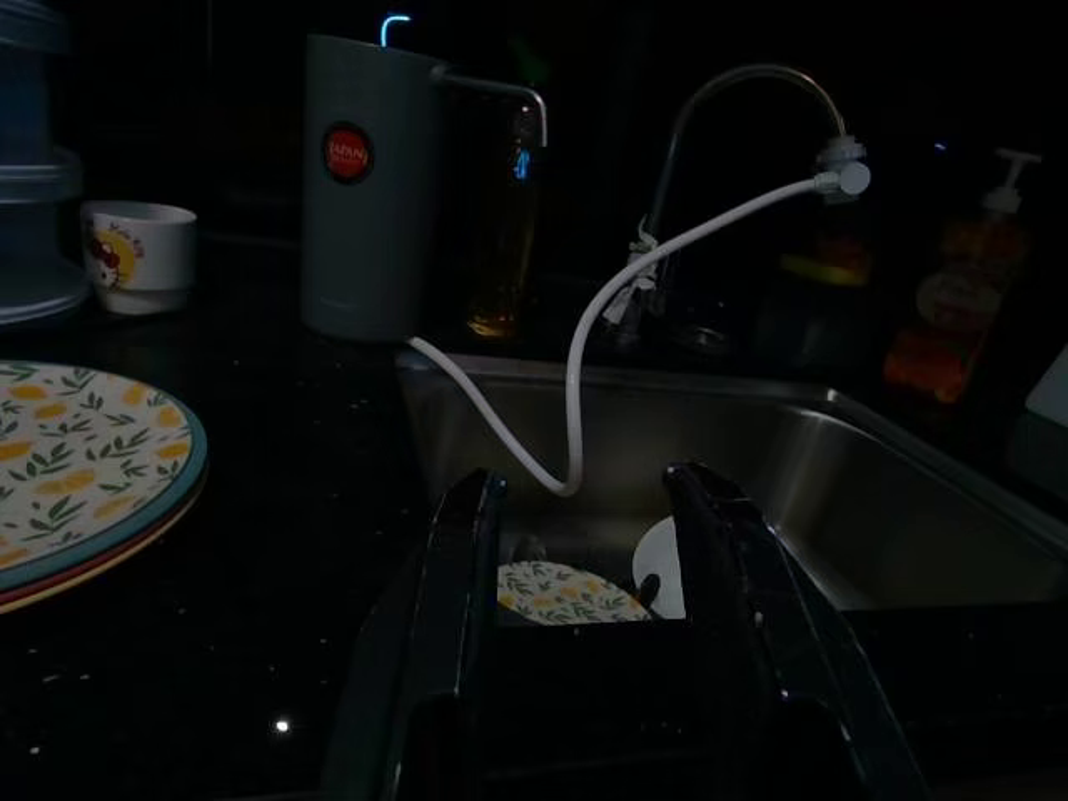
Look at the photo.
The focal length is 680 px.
Would panning the wrist camera slightly left bring the red badge at pixel 346,146 nearer the image centre?
yes

In normalised coordinates running from -1 at the right edge to +1 at the left edge, is the red badge at pixel 346,146's horizontal coordinate positive or negative?
positive

If a claw at its widest opening fit the grey canister at pixel 372,112 with no room to spare, could it pick up the red badge at pixel 346,146?
yes

Would placing the red badge at pixel 346,146 require more free space than placing the grey canister at pixel 372,112?
no

